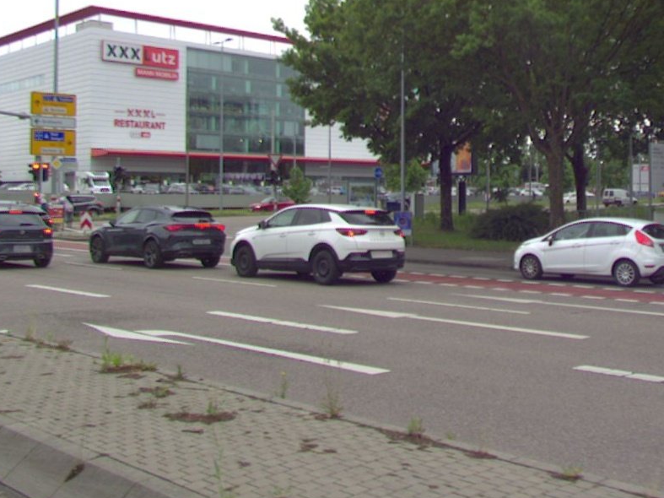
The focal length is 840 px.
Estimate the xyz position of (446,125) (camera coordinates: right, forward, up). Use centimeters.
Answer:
(477, 3436, 497)

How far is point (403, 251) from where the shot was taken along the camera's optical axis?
1748cm

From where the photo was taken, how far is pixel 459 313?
12373 mm

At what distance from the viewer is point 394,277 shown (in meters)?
17.8

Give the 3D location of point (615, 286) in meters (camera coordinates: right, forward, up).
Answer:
(6.19, 17.84, -0.83)

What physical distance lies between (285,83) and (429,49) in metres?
13.4

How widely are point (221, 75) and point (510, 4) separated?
42000 mm

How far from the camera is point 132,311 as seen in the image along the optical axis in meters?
12.8

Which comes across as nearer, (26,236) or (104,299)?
(104,299)

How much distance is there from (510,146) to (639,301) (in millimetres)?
29475

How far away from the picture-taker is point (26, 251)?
20902 mm

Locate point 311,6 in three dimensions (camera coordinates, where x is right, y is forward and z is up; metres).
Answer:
(-0.76, 33.30, 9.37)

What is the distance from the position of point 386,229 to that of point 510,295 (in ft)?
9.68

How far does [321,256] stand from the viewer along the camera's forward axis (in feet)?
55.7

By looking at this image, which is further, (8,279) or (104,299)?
(8,279)

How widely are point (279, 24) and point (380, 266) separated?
72.7 feet

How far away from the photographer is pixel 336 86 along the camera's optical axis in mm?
35670

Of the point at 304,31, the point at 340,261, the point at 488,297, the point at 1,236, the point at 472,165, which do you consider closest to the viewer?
the point at 488,297

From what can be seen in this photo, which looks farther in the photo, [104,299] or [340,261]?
[340,261]

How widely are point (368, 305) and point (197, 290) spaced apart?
4.13 m

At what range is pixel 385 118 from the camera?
39.5m

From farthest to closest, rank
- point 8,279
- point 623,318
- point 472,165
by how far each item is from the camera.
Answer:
point 472,165 → point 8,279 → point 623,318

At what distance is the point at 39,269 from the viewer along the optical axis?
21.8 m
